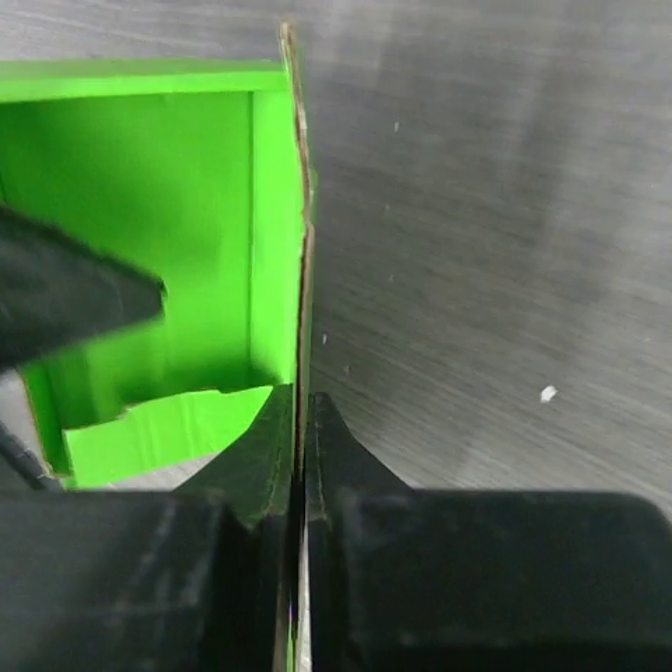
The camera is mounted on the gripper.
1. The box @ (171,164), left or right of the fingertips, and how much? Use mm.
37 mm to the left, roughly.
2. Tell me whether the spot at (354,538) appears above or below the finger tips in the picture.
In the picture, the spot at (354,538) is below the finger tips.
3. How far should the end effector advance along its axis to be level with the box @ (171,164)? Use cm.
About 5.2 cm.
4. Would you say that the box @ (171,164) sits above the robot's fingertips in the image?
Yes.
